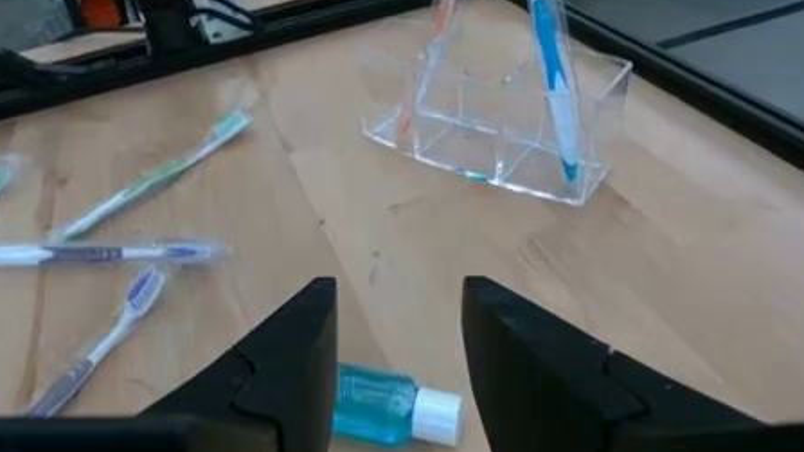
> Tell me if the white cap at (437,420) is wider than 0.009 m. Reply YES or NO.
YES.
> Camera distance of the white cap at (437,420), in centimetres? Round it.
26
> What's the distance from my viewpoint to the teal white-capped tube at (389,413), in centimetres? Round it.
26
